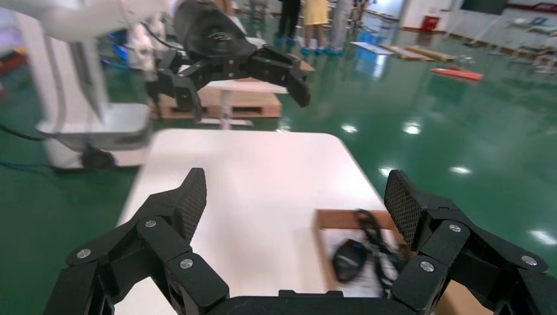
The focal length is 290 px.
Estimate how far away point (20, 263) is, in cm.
124.2
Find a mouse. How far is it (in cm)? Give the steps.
Position in the image: (348, 259)
Endpoints: (337, 280), (359, 242)
Apparent size = √((359 - 337)² + (280 - 242)²) = 44 px
Physical size ≈ 8.1 cm
Depth = focal length × physical size / apparent size = 290 × 8.1 / 44 = 53.4 cm
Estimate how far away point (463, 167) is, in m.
2.216
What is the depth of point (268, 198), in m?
0.656
